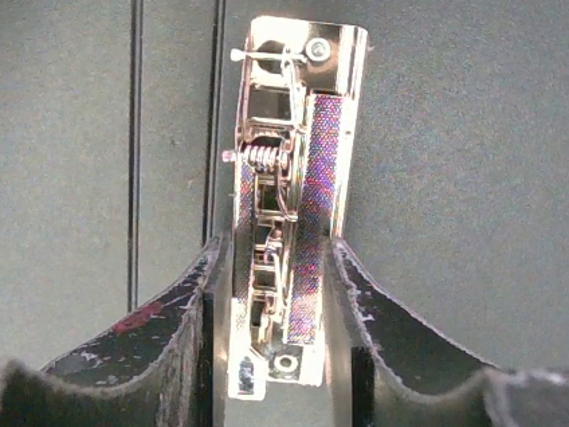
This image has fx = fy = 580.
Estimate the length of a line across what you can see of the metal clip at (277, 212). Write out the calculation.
True span ≈ 10.3 cm
Edge pixels: (252, 400), (303, 20)
Span in pixels = √((303 − 252)² + (400 − 20)²) = 383 px
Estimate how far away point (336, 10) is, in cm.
14.1
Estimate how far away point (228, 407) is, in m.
0.091
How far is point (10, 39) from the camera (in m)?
0.143
